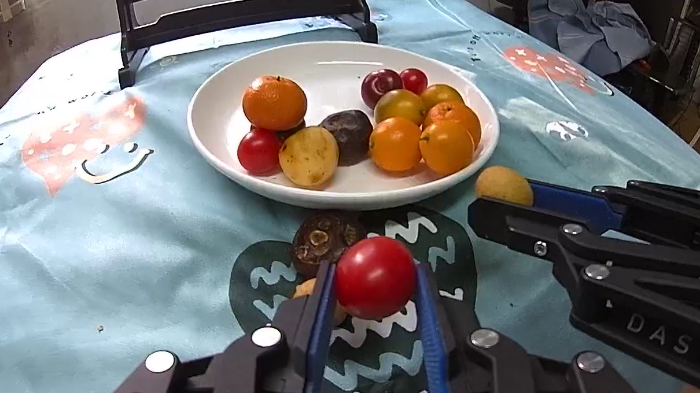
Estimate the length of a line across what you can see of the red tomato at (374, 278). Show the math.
Physical size ≈ 2.9 cm
Edges: (367, 319), (383, 235)
Size in the image = √((383 − 367)² + (319 − 235)²) = 86 px
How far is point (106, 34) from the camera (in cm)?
79.8
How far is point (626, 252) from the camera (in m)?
0.086
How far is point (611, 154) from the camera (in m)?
0.277
